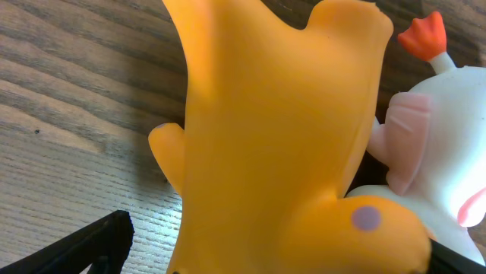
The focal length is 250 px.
Question: Find the white toy. Give the pixel, then the depth in cm.
Answer: x=448, y=152, 8.8 centimetres

